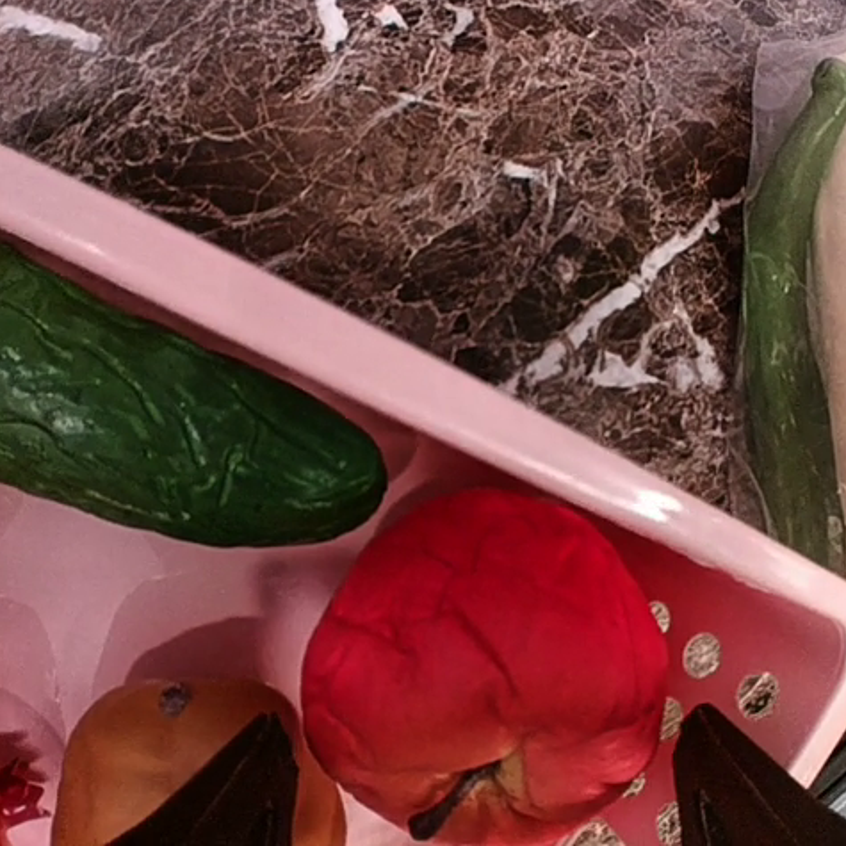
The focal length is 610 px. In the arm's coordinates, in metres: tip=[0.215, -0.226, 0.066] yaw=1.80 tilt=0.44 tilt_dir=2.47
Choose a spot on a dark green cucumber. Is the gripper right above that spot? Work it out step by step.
Dark green cucumber: pixel (113, 410)
Going straight down, the gripper lands at: (487, 745)
Offset right in the picture ≈ -0.053 m
Offset up in the picture ≈ 0.058 m
Picture right, in the arm's axes = (cos(yaw), sin(yaw)) = (cos(1.80), sin(1.80)) = (-0.227, 0.974)
Picture up, in the arm's axes = (-sin(yaw), cos(yaw)) = (-0.974, -0.227)
Move = offset right × picture right + offset up × picture up = -0.053 × (-0.227, 0.974) + 0.058 × (-0.974, -0.227) = (-0.044, -0.065) m
New position = tip + move = (0.215, -0.226) + (-0.044, -0.065) = (0.171, -0.291) m
Distance to move = √((-0.044)² + (-0.065)²) = 0.078 m
Lined up (within 0.02 m)? 0.078 ≥ 0.02, so no
